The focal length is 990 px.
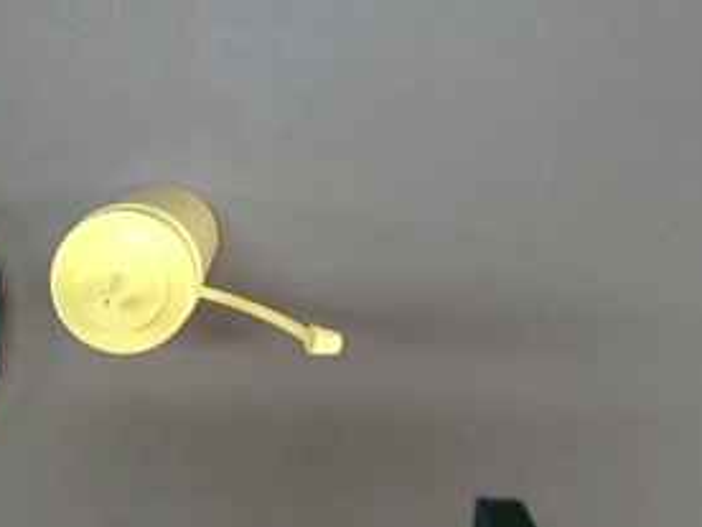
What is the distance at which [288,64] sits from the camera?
0.563 meters

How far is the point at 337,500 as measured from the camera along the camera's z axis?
60.2 centimetres

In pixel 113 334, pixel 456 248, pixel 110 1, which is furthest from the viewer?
pixel 456 248

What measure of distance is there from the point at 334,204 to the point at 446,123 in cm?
8.0

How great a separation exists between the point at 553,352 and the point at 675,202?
0.113 metres

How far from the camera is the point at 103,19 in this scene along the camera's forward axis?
0.551m

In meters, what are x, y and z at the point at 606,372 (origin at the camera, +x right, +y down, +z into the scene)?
(0.149, 0.063, 0.603)

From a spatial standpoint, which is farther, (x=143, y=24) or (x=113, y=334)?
(x=143, y=24)

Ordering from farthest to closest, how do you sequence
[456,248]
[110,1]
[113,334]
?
[456,248], [110,1], [113,334]

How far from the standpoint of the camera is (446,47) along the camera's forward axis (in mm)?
568

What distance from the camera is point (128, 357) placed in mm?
580

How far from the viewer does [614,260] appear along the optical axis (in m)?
0.594

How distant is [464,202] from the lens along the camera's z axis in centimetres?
58.2

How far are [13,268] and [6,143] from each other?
0.074 metres

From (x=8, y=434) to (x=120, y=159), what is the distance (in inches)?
7.00

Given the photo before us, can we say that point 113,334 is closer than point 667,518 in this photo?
Yes

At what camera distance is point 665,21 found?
1.890 feet

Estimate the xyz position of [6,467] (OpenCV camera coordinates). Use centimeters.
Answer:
(-20.6, 12.1, 58.5)

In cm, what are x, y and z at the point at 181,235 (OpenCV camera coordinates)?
(-7.3, -1.2, 42.2)

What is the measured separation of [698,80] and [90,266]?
37.3cm

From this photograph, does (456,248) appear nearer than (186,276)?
No

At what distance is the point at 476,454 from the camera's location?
0.605 meters
